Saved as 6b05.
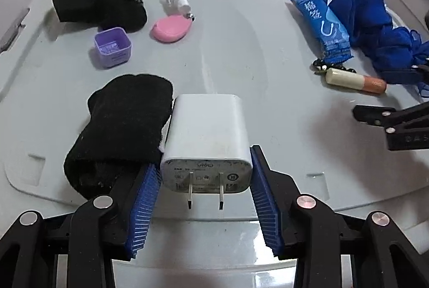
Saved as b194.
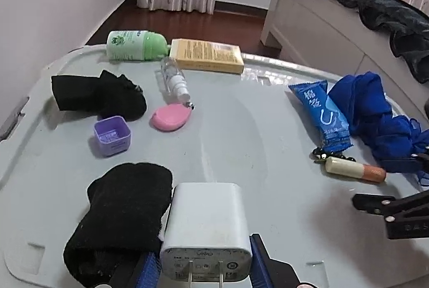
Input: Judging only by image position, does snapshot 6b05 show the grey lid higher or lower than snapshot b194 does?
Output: higher
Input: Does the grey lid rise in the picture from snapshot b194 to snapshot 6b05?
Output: yes
